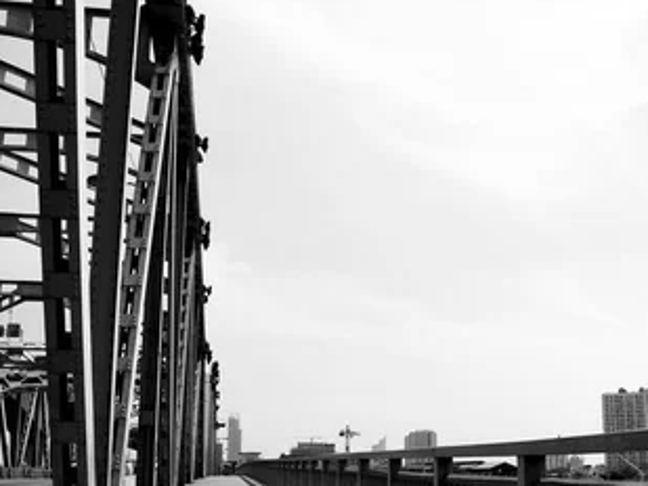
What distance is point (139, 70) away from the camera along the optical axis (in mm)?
17336

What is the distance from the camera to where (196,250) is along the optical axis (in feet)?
104

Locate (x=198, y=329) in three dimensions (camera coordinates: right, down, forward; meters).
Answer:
(-5.96, 4.24, 38.39)

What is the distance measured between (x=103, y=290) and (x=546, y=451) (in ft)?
24.9

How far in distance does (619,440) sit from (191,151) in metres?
23.9

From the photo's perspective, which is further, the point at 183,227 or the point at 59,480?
the point at 183,227

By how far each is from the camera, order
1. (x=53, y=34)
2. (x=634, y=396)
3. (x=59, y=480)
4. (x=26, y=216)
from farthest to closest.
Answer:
(x=634, y=396)
(x=26, y=216)
(x=59, y=480)
(x=53, y=34)

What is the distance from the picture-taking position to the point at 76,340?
8.85m

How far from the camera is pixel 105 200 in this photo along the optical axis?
1082cm

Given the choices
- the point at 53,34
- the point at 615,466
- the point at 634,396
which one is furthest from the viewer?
the point at 634,396

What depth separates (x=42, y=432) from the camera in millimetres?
71938

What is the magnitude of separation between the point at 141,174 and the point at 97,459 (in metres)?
5.91

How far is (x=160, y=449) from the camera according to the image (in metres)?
23.1

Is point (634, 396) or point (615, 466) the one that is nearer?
point (615, 466)

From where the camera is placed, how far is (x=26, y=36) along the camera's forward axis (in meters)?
12.0

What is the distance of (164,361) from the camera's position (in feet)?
74.9

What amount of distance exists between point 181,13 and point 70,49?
36.4 ft

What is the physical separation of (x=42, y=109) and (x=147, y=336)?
1104 cm

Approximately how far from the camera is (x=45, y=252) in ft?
27.9

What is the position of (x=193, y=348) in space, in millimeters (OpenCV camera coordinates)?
(-5496, 4585, 34188)

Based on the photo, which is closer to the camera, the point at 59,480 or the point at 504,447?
the point at 504,447

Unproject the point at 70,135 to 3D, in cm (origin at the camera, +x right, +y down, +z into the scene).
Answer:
(-251, -107, 826)

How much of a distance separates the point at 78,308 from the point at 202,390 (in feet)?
133
